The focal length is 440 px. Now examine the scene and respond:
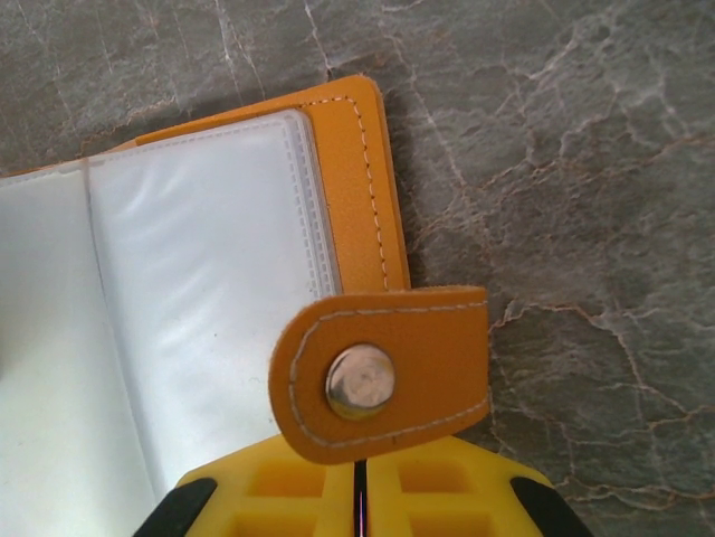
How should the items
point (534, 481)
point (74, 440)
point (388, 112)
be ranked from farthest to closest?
point (74, 440) > point (388, 112) > point (534, 481)

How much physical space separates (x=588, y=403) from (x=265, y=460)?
5.7 cm

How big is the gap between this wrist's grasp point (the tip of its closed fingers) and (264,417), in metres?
0.022

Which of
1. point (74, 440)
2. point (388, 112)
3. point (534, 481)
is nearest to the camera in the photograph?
point (534, 481)

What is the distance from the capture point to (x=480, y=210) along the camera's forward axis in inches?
3.17

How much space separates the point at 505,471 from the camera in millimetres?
65

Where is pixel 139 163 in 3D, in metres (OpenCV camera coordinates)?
(-0.049, -0.022, 0.096)

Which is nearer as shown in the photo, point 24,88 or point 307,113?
point 307,113

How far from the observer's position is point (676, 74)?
2.60 inches

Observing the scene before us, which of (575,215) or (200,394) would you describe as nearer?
(575,215)

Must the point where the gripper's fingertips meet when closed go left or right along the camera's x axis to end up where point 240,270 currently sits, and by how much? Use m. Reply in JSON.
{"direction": "left", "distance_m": 0.026}

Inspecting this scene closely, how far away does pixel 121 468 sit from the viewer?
115 millimetres

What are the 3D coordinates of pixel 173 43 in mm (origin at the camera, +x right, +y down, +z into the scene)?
(-44, -52, 102)

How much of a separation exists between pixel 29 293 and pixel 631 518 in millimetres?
150

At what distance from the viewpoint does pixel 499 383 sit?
84 millimetres

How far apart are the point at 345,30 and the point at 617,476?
98 millimetres

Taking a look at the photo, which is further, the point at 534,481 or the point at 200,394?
the point at 200,394

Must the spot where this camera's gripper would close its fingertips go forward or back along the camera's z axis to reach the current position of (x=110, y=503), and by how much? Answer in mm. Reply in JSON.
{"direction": "forward", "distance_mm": 25}

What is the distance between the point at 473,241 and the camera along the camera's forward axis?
0.082 meters

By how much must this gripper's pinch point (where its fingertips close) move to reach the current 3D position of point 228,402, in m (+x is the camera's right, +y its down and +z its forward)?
(-0.031, -0.004, 0.006)

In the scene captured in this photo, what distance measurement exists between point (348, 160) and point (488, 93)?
0.028 metres

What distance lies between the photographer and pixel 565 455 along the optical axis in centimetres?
8.2

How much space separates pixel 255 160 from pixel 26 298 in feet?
0.274

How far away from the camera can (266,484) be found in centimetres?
6.7

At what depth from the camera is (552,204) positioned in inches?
2.98

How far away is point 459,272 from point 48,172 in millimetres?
103

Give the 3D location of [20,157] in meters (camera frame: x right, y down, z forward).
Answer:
(-0.104, -0.033, 0.131)
